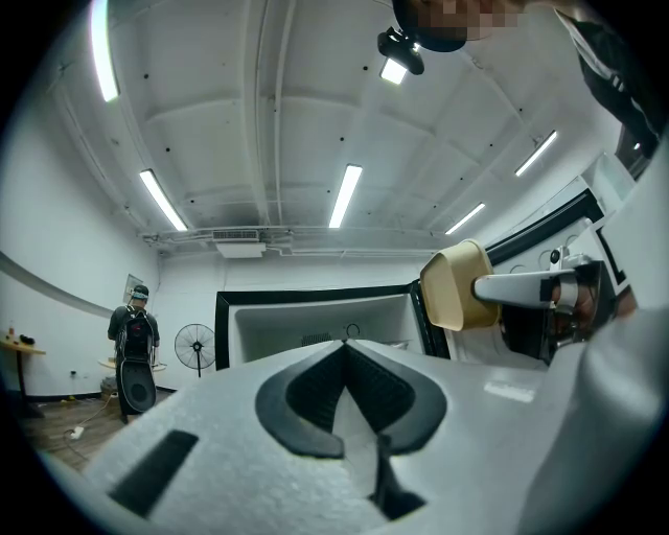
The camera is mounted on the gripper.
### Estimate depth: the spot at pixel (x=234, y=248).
Somewhere near 274.9 cm.

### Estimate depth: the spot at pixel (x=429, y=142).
Somewhere near 216.2 cm.

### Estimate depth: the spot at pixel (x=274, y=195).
Somewhere near 266.8 cm.

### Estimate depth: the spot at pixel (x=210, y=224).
Somewhere near 279.7 cm.

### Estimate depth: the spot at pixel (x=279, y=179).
Somewhere near 242.5 cm.

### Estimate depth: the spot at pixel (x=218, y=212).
Somewhere near 260.8 cm.

